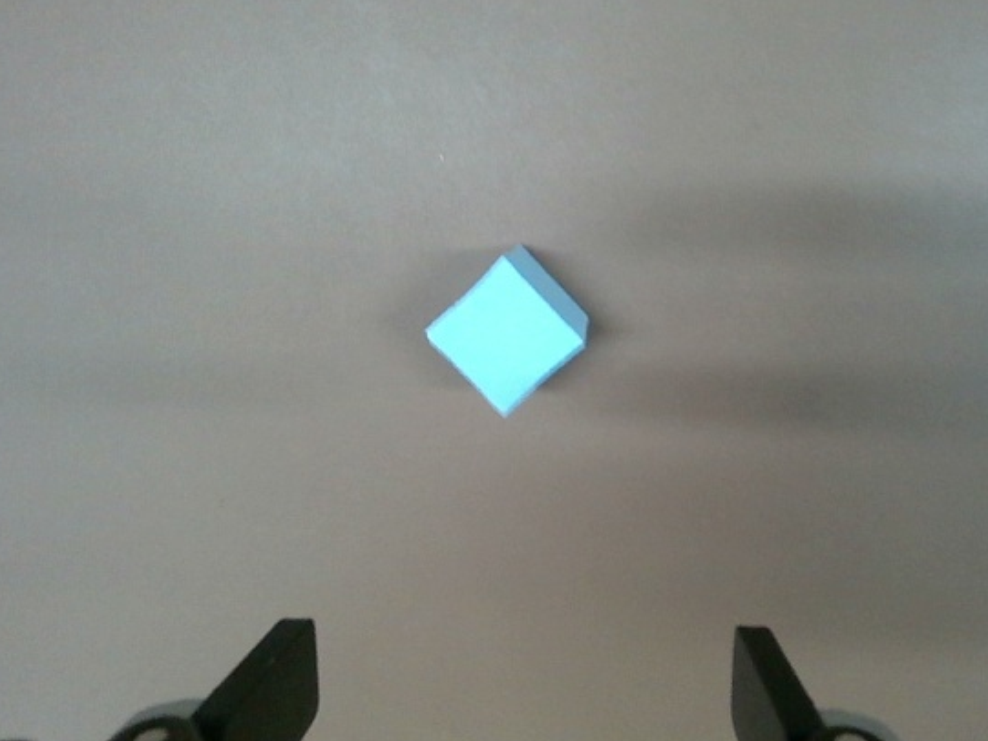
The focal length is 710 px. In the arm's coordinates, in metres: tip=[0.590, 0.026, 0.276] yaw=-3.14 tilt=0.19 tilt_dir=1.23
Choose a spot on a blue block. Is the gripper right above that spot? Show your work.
Blue block: at (506, 331)
Going straight down, the gripper lands at: (582, 380)
Offset right in the image ≈ -0.034 m
Offset up in the image ≈ 0.041 m
Image right, in the arm's axes = (cos(yaw), sin(yaw)) = (cos(-3.14), sin(-3.14)) = (-1.000, -0.002)
Image up, in the arm's axes = (-sin(yaw), cos(yaw)) = (0.002, -1.000)
Move = offset right × image right + offset up × image up = -0.034 × (-1.000, -0.002) + 0.041 × (0.002, -1.000) = (0.034, -0.041) m
Target = tip + move = (0.590, 0.026) + (0.034, -0.041) = (0.624, -0.015) m
Length of the move = √(0.034² + (-0.041)²) = 0.053 m
Lined up (within 0.02 m)? 0.053 ≥ 0.02, so no
